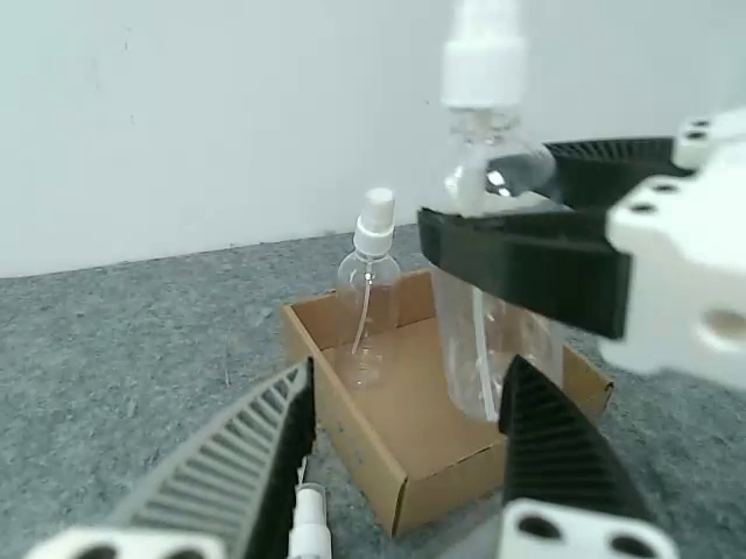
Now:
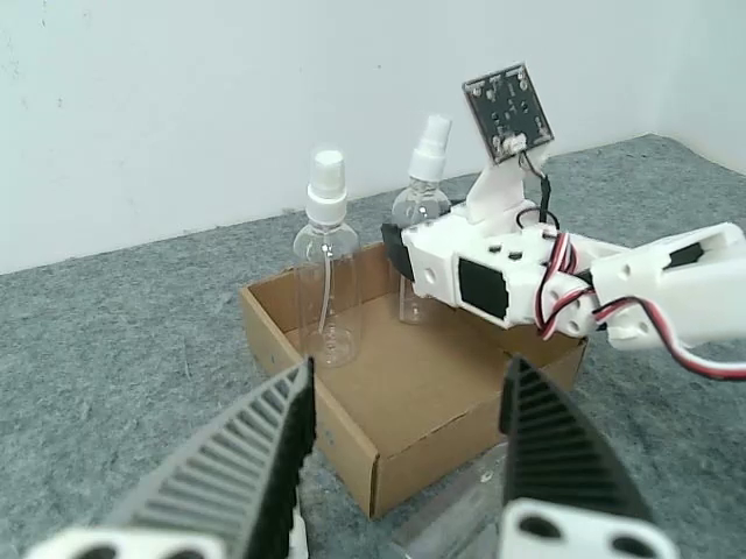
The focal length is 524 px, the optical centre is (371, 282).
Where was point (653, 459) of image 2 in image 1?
[670, 508]
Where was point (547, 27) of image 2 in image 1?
[593, 75]
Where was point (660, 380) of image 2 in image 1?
[682, 431]
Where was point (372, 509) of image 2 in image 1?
[394, 529]
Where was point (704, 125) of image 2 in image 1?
hidden
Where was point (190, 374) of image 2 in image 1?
[229, 382]
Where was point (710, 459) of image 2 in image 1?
[726, 513]
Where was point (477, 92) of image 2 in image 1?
moved
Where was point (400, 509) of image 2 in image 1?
[420, 532]
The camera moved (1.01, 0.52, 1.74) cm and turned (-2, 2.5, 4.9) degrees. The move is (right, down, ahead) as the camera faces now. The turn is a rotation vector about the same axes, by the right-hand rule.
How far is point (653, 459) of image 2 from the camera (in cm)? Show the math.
Same point in image 1: (670, 508)
Lens distortion: small
Without the rotation = (670, 508) rotated by (2, -2.5, -4.9) degrees = (653, 457)
Parallax in y = 457 − 459 = -2 px, too small to triangulate
Estimated depth ≈ 29.5 cm
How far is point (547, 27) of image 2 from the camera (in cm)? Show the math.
Same point in image 1: (593, 75)
Lens distortion: small
Without the rotation = (593, 75) rotated by (2, -2.5, -4.9) degrees = (551, 40)
Parallax in y = 40 − 27 = 13 px
Pixels from centre = 40 − 282 = -242 px
Depth = (focal length × move down − pixels from centre × move ahead) ÷ parallax = (524 × 0.52 − (-242) × 1.74) ÷ 13 = (272.48 − (-421.08)) ÷ 13 = 693.56 ÷ 13 = 53.4 cm
